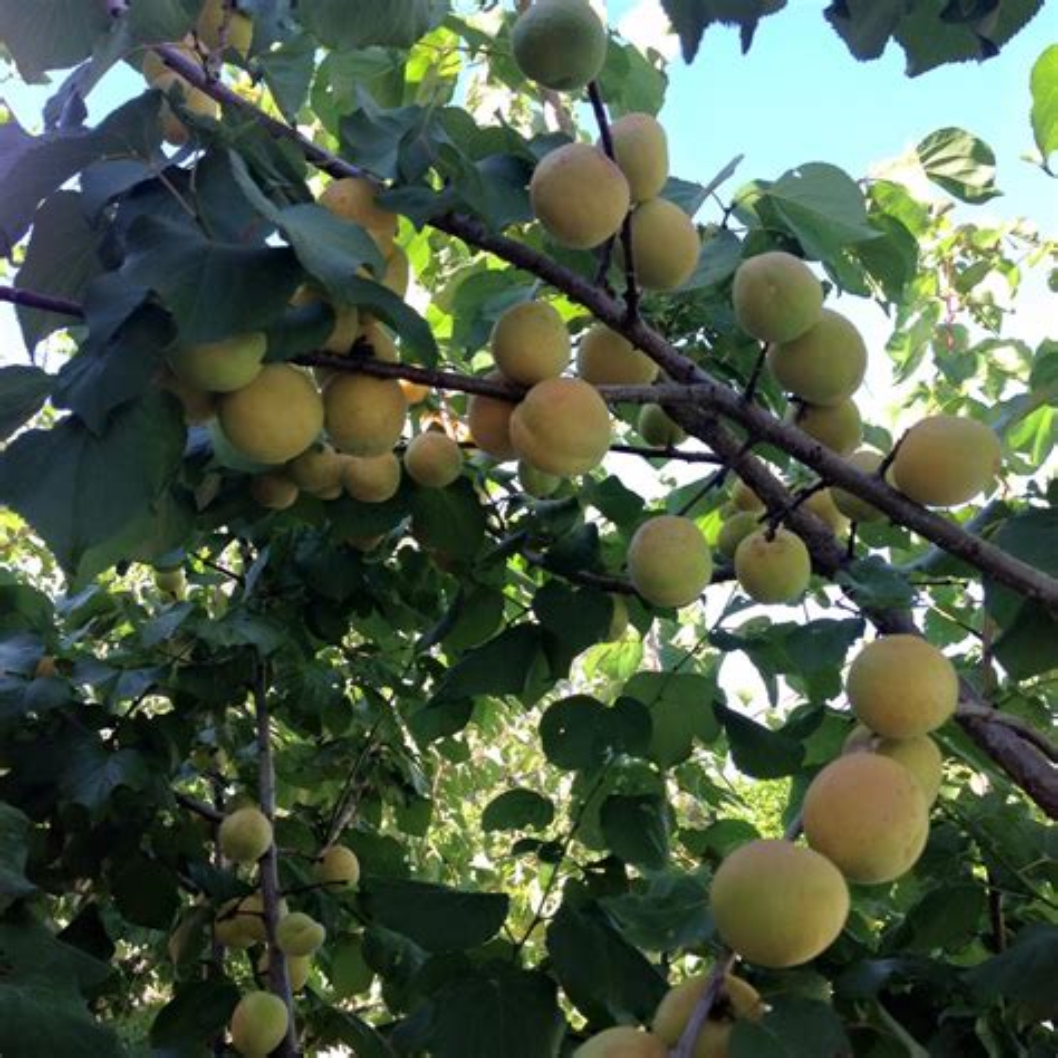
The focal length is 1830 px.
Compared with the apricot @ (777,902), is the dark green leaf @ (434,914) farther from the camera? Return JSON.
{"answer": true}
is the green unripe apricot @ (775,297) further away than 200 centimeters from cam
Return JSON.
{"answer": false}
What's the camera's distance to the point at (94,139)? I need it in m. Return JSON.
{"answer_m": 0.699}
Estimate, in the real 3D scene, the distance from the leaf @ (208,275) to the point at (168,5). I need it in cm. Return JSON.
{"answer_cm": 11.3}
